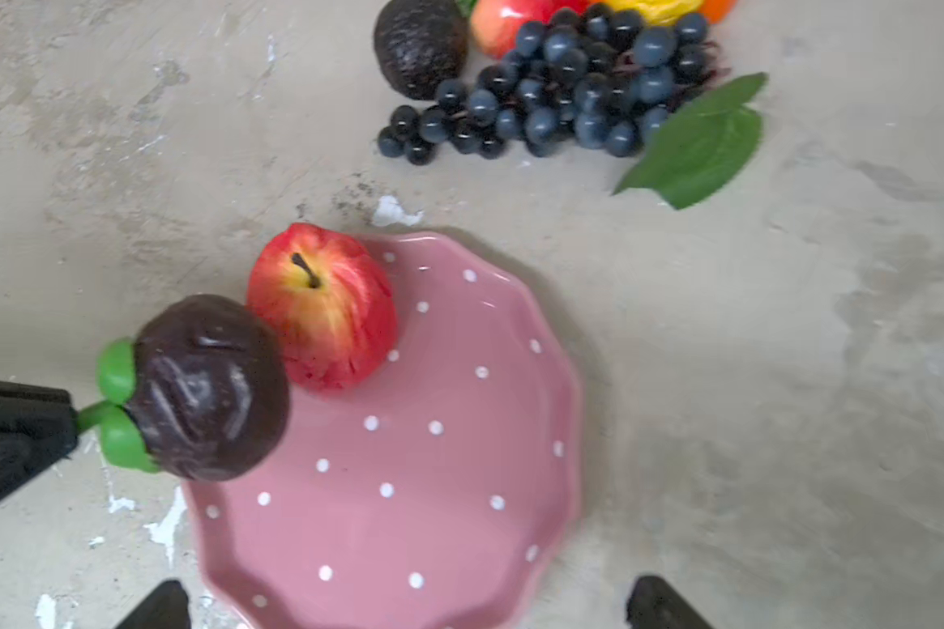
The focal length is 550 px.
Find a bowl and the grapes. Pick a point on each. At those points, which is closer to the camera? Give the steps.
Bowl: pixel (428, 532), depth ≈ 25.2 cm
Grapes: pixel (563, 79), depth ≈ 27.9 cm
Depths: 25.2 < 27.9
Answer: bowl
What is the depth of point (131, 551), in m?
0.29
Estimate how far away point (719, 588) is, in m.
0.23
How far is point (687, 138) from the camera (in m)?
0.27
